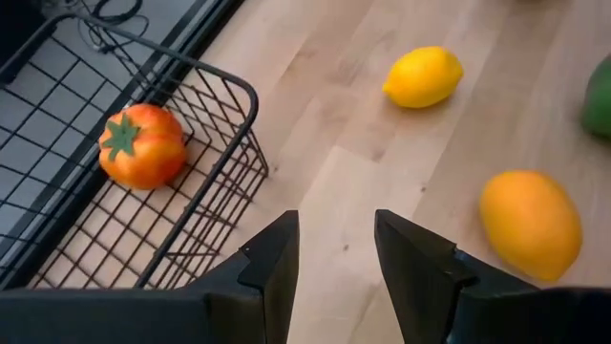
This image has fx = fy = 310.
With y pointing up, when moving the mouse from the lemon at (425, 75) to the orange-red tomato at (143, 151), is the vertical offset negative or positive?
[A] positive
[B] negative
[B]
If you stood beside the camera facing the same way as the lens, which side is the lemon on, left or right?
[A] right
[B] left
[A]
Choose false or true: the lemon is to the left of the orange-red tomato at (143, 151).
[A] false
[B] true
[A]
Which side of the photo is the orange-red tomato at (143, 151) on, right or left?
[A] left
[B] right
[A]
